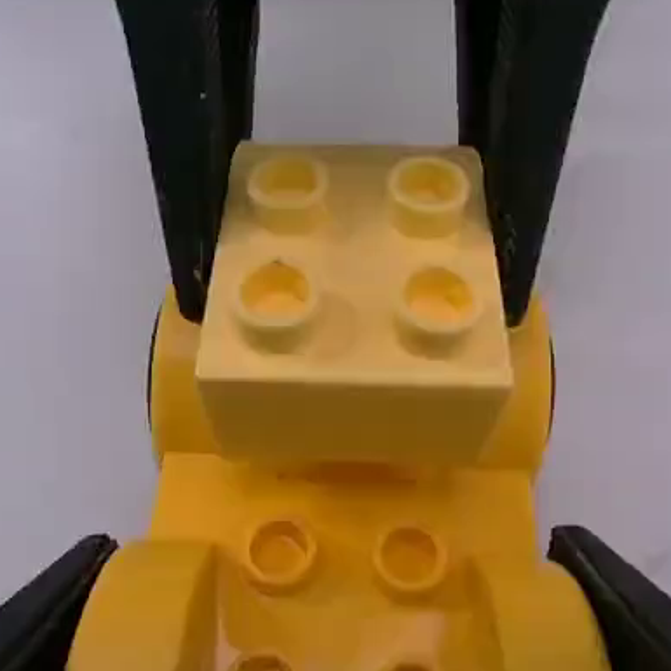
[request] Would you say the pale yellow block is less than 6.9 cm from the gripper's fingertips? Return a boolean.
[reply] True
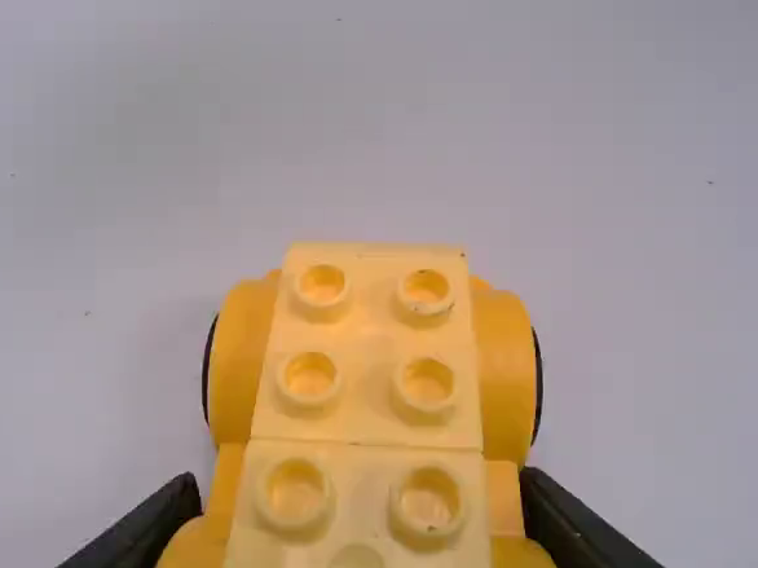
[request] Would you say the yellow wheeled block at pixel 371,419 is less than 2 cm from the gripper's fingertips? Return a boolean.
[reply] False
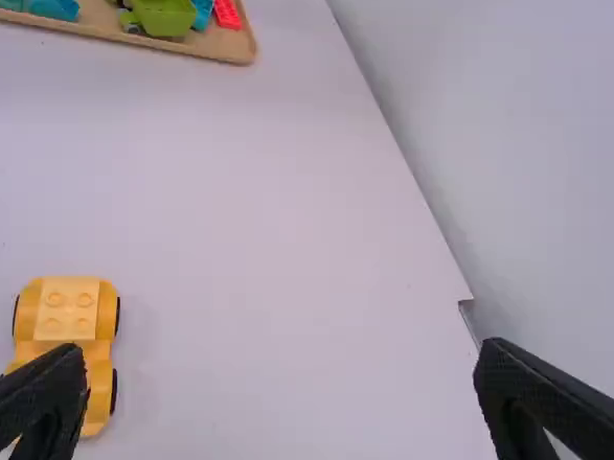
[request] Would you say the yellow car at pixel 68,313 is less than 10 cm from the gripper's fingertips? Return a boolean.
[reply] False
